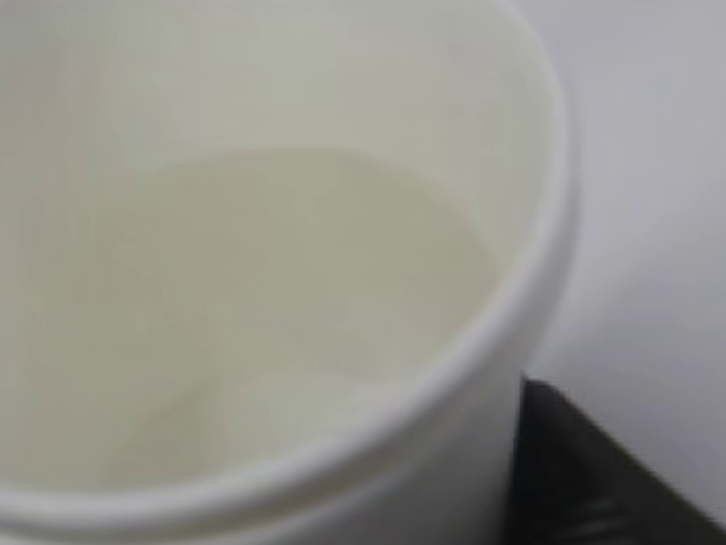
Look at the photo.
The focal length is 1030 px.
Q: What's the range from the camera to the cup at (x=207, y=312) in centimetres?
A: 13.3 centimeters
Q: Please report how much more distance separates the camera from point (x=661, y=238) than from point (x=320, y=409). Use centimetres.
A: 12.2 centimeters
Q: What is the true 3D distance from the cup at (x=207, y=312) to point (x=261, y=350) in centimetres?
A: 1.0 centimeters
